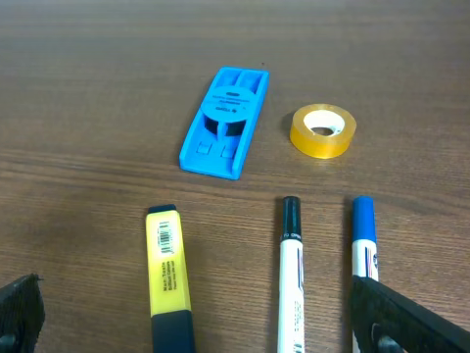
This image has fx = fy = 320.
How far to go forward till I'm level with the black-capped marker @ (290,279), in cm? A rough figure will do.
Roughly 8cm.
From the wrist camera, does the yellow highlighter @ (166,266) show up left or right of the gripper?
I'm going with left.
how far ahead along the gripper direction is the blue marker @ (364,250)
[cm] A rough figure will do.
10cm forward.
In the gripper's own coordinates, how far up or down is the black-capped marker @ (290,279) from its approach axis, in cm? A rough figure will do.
It's 7cm down.
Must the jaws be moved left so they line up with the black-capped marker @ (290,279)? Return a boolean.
False
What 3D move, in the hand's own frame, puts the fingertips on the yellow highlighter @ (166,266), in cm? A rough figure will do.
Shift 2cm to the left, 7cm down and 9cm forward.
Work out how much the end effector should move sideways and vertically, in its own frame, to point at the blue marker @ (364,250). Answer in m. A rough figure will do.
Aligning the claw with the blue marker @ (364,250) in gripper coordinates takes 0.11m to the right and 0.06m down.
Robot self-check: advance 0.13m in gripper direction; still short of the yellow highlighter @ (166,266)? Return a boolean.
False
